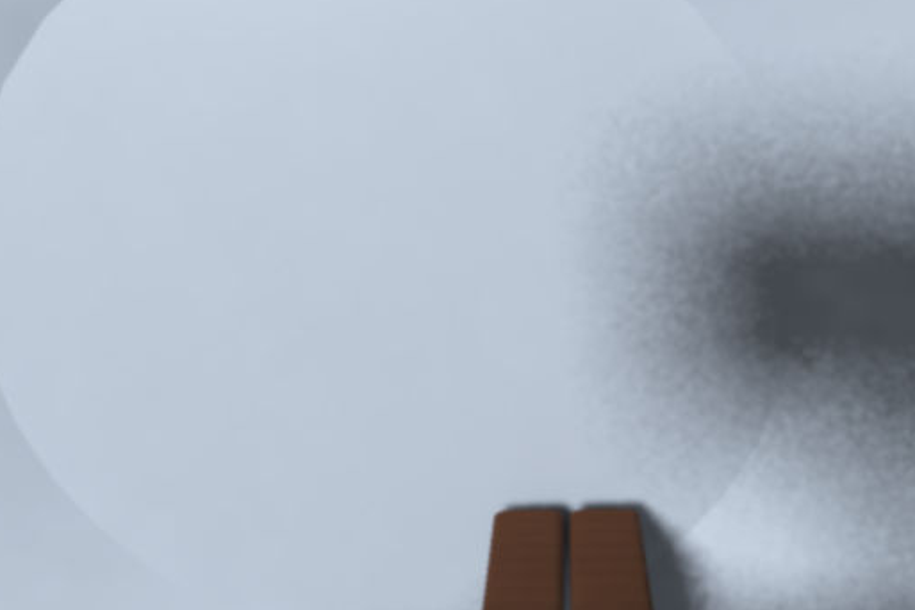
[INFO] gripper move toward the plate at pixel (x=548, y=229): 0.2 centimeters to the left / 4.6 centimeters up / 0.3 centimeters forward
